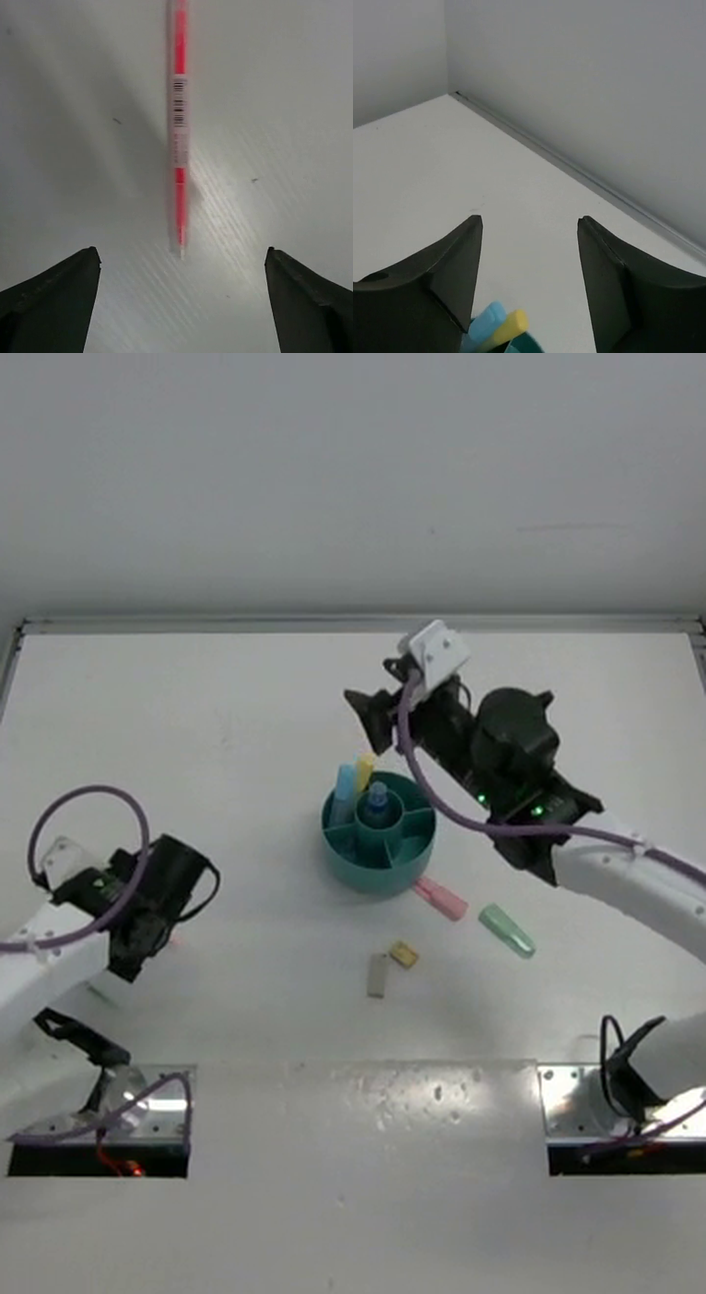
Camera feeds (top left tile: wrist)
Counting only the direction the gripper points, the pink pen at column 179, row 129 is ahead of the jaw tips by 76 millimeters.
